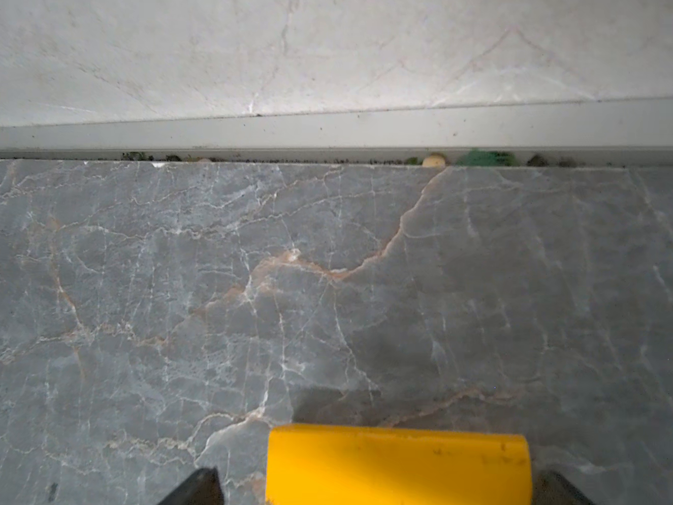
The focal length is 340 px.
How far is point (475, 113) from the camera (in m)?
0.153
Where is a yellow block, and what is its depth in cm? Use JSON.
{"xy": [421, 486], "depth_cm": 10.7}
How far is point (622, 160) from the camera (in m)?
0.133
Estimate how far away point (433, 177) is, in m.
0.142
